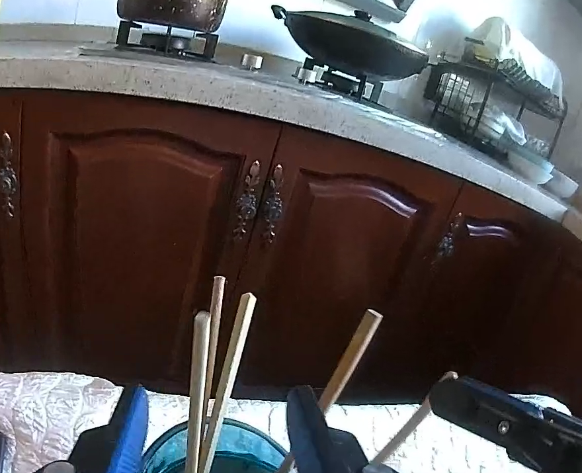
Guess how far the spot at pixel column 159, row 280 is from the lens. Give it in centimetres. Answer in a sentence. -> The spot at pixel column 159, row 280 is at a depth of 70.6 cm.
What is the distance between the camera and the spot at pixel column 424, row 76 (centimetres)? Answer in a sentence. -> The z-distance from the camera to the spot at pixel column 424, row 76 is 125.2 cm.
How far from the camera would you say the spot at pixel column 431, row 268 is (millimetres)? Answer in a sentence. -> The spot at pixel column 431, row 268 appears at a camera distance of 872 mm.
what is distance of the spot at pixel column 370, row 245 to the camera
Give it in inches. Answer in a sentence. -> The spot at pixel column 370, row 245 has a depth from the camera of 31.3 in.
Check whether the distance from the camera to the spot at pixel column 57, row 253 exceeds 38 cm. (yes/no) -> yes
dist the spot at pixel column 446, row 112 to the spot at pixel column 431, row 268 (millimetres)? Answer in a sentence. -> A string stretched from the spot at pixel column 446, row 112 to the spot at pixel column 431, row 268 would measure 656 mm.
